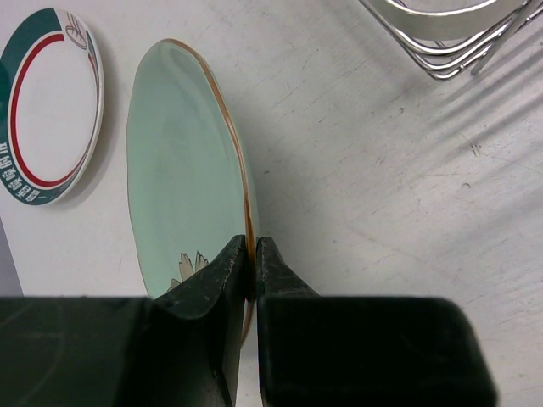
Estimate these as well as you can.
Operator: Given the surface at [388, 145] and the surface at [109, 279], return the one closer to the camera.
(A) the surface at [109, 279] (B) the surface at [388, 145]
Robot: B
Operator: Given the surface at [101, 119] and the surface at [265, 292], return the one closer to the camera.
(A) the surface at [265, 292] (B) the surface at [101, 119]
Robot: A
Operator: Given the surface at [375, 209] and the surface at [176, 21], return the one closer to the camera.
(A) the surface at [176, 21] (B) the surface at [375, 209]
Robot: B
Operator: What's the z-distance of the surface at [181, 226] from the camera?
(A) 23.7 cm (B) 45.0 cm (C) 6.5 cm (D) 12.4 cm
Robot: A
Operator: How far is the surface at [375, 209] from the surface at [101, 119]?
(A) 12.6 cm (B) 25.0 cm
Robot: B
